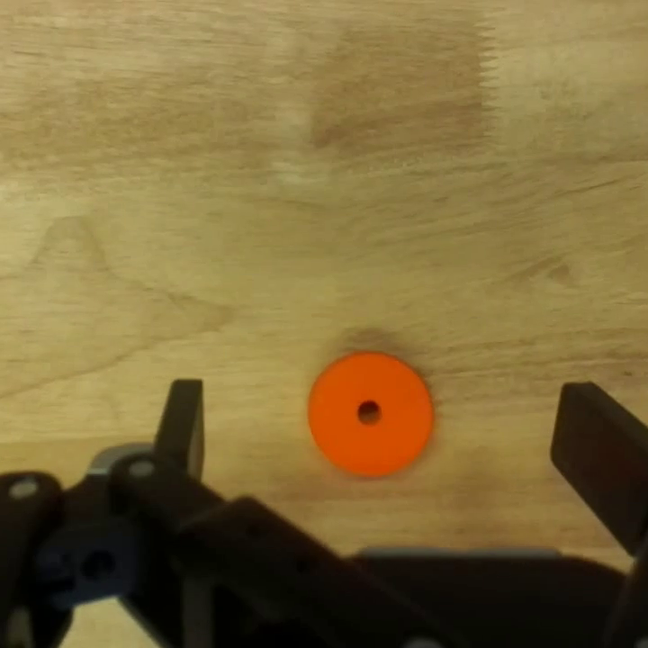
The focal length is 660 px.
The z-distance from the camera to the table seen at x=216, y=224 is 213 mm.
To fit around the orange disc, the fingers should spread 39 mm.
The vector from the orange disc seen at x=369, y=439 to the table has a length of 83 mm.
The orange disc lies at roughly 201 mm from the camera.
